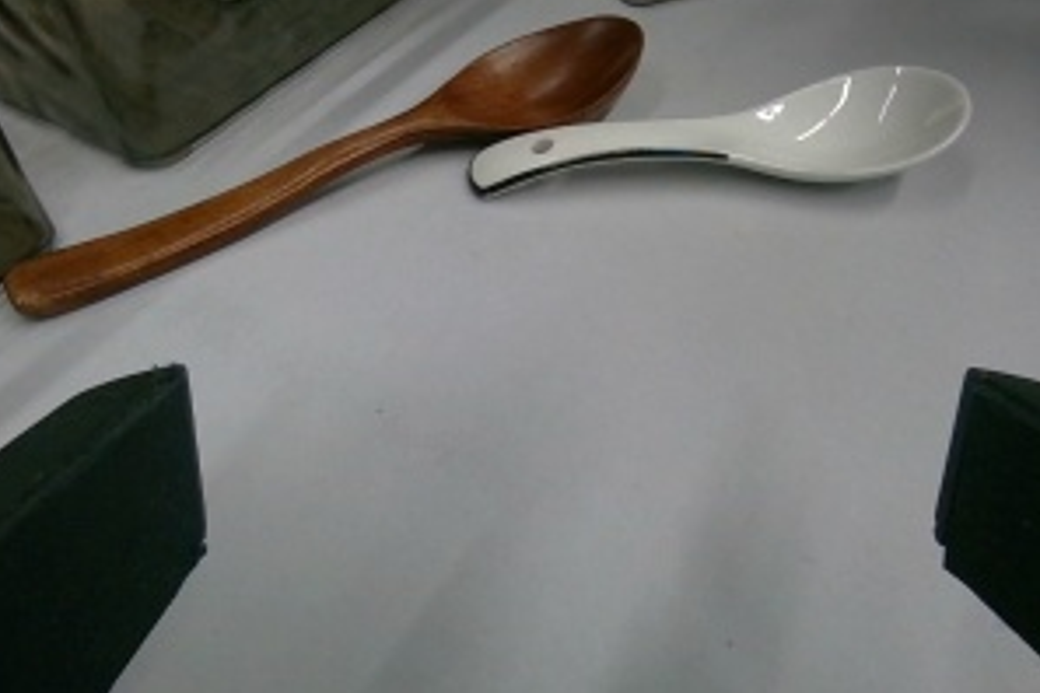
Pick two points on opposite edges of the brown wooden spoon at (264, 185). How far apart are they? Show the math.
Real span ≈ 17.5 cm
Opposite edges: (9, 278), (641, 48)
Span in pixels = √((641 - 9)² + (278 - 48)²) = 673 px
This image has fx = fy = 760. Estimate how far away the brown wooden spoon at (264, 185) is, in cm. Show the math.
Distance from the camera = focal length · real span / span in pixels = 760 · 17.5 / 673 = 19.8 cm
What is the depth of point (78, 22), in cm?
17.8
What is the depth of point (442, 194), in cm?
20.5
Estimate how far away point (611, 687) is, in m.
0.127
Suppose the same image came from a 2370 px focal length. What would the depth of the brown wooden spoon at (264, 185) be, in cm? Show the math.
Distance from the camera = focal length · real span / span in pixels = 2370 · 17.5 / 673 = 61.6 cm
